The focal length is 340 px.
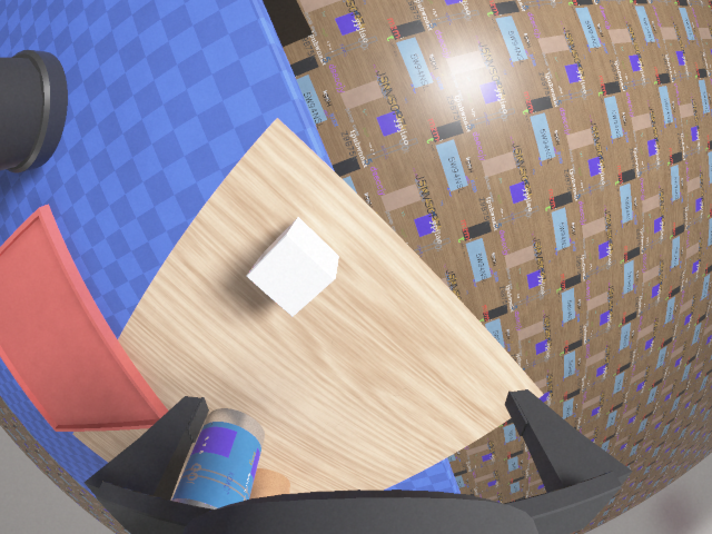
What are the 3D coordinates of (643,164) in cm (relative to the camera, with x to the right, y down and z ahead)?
(121.7, -43.6, 102.3)

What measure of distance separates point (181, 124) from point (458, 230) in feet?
3.605

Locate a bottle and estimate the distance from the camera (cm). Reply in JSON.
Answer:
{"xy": [221, 461], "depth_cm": 19.6}

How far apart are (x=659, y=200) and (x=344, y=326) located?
166.4 centimetres

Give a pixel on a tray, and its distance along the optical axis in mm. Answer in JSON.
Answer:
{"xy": [65, 338], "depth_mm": 220}

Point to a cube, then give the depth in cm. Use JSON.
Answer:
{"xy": [295, 267], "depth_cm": 16.0}

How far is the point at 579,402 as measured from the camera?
4.999ft

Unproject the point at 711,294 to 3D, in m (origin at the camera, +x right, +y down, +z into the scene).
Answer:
(2.215, 0.170, 1.268)

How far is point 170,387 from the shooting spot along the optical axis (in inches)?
9.33

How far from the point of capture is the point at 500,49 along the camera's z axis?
90.5 centimetres

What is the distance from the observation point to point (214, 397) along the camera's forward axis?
23.9 centimetres

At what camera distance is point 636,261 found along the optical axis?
1.194 m

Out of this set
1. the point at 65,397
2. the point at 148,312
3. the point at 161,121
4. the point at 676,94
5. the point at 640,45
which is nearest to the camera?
the point at 161,121

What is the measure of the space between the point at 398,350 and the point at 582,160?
1253 millimetres

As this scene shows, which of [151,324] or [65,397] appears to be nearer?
[151,324]

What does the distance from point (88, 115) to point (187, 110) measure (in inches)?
3.14

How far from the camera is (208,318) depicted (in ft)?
0.688

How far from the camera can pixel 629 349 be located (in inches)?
54.79

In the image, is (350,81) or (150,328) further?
(350,81)

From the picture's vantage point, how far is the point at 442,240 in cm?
117.3
